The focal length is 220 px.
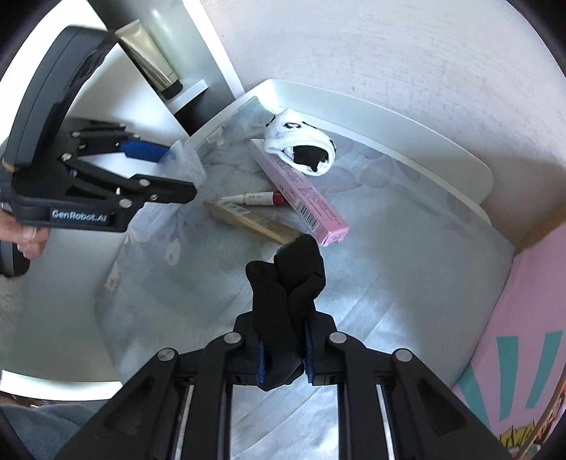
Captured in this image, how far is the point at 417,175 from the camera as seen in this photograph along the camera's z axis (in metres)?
0.16

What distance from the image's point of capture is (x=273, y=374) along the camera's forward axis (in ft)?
0.25

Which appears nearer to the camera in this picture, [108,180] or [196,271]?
[108,180]

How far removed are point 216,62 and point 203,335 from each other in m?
0.29

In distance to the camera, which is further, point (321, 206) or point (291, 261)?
point (321, 206)

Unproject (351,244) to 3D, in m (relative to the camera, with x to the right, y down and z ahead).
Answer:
(0.053, 0.004, 0.159)

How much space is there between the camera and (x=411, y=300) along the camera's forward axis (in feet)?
0.43

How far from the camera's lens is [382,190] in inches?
6.64

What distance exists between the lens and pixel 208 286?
0.577ft

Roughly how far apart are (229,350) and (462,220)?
0.20 meters

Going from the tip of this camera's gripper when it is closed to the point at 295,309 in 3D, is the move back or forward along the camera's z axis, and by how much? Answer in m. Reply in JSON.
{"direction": "back", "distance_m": 0.037}

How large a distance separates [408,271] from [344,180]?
94 millimetres

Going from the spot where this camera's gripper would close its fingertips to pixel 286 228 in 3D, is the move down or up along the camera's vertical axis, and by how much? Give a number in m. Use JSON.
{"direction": "up", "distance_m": 0.045}

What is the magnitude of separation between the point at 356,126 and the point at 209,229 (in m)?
0.17

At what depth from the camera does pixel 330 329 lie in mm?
84

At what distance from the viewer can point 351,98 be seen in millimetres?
162

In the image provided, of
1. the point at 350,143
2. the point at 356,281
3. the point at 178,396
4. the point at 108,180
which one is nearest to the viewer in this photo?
the point at 178,396

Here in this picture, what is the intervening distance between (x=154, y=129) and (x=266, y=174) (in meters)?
0.14

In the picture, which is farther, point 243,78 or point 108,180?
point 243,78

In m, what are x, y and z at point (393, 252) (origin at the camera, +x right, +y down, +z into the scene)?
(0.084, 0.009, 0.149)

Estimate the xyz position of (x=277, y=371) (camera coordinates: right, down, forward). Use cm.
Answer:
(-0.2, 5.3, 7.7)

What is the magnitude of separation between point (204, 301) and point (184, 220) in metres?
0.09

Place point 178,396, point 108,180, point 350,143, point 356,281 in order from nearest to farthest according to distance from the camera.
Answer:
point 178,396
point 108,180
point 356,281
point 350,143

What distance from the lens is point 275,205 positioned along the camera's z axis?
7.36 inches

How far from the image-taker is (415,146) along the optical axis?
15.1 centimetres

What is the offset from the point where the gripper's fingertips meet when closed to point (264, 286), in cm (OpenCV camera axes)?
(-0.9, -1.5, -3.0)

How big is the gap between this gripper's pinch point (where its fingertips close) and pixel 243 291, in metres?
0.05
